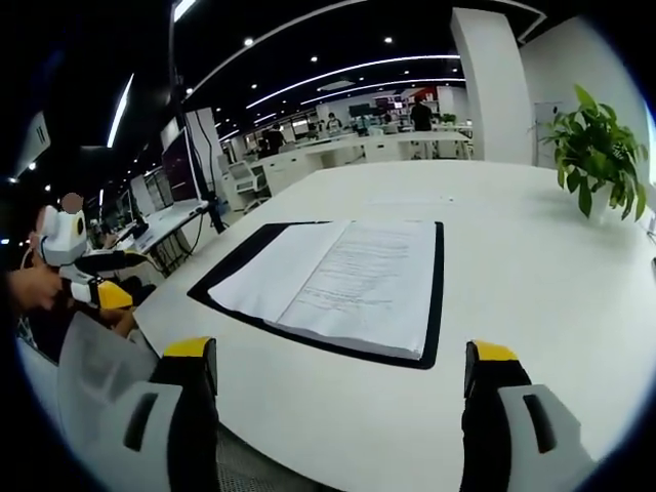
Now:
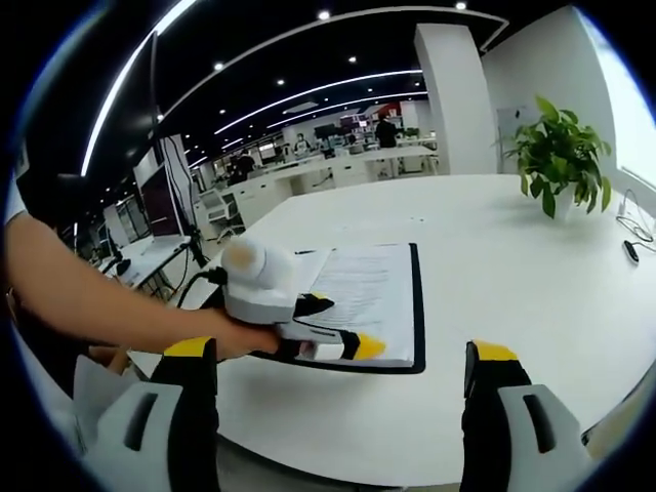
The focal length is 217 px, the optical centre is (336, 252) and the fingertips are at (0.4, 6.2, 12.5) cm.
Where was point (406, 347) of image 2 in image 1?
[415, 336]
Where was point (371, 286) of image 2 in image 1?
[388, 262]
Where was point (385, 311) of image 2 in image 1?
[399, 290]
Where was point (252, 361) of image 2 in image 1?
[255, 333]
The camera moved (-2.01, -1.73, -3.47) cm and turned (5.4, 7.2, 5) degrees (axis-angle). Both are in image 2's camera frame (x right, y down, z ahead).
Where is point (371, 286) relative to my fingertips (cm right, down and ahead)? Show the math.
Same point in image 1: (388, 262)
Lens distortion: small
Without the rotation = (388, 262) rotated by (-5.4, -7.2, -5) degrees = (362, 279)
Shift in x = 362 - 371 = -9 px, too small to triangulate
Estimated depth ≈ 36.8 cm
Right of the camera ≈ 6.0 cm
Down from the camera ≈ 6.0 cm
Offset = (right, down, depth) - fingertips = (6.0, 6.0, 36.8) - (0.4, 6.2, 12.5) = (5.6, -0.2, 24.3) cm
Between the fingers? no
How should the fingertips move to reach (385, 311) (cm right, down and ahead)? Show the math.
Same point in image 1: (399, 290)
Lens distortion: small
Without the rotation = (399, 290) rotated by (-5.4, -7.2, -5) degrees = (375, 306)
Shift in x = 375 - 385 = -10 px
Pixels from centre = 375 - 336 = 39 px
Depth = (focal length · move right - pixels from centre · move ahead) / shift = (217 · (-2.01) - 39 · (-3.47)) / (-10) = (-436.17 - (-135.33)) / (-10) = -300.84 / (-10) = 30.1 cm
Right of the camera ≈ 7.1 cm
Down from the camera ≈ 8.6 cm
Offset = (right, down, depth) - fingertips = (7.1, 8.6, 30.1) - (0.4, 6.2, 12.5) = (6.7, 2.4, 17.6) cm
Between the fingers? no
